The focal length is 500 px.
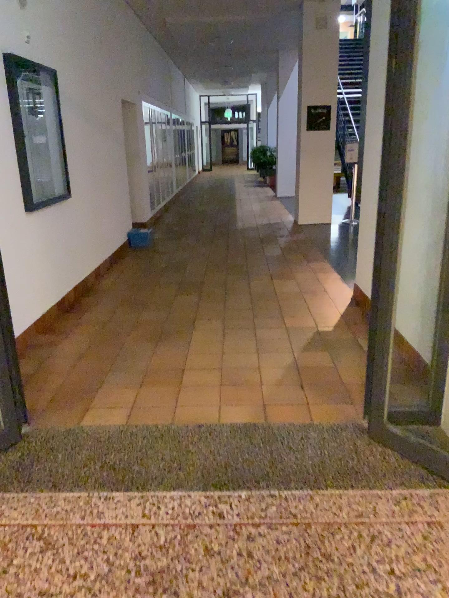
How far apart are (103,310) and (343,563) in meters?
3.18

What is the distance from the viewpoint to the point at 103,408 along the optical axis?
2805 millimetres

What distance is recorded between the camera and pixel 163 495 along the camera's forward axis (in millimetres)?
2129

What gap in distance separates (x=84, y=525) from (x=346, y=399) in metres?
1.55

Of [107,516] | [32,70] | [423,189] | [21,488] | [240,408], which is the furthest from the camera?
[32,70]

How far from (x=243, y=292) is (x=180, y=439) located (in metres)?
2.51

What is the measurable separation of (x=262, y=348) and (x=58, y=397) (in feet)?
4.63

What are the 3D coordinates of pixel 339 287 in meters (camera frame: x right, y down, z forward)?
(1.14, -0.05, 4.89)

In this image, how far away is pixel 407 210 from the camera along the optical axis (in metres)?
3.19

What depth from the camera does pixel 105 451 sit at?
7.95ft

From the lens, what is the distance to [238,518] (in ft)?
6.49

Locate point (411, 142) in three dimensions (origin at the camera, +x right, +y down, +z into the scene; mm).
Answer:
(1145, -914, 3033)

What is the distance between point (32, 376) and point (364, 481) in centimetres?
214

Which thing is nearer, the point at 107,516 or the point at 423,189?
the point at 107,516

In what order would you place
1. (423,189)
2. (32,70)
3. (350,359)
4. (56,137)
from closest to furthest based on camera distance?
1. (423,189)
2. (350,359)
3. (32,70)
4. (56,137)

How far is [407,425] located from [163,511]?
4.14 feet

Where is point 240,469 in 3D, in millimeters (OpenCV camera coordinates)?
(79, 809, 2271)

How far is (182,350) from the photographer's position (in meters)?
3.56

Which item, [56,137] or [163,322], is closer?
[163,322]

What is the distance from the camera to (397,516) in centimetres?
197

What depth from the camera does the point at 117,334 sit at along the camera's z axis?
12.8 feet

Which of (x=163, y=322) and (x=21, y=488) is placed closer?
(x=21, y=488)

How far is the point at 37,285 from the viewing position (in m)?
4.01
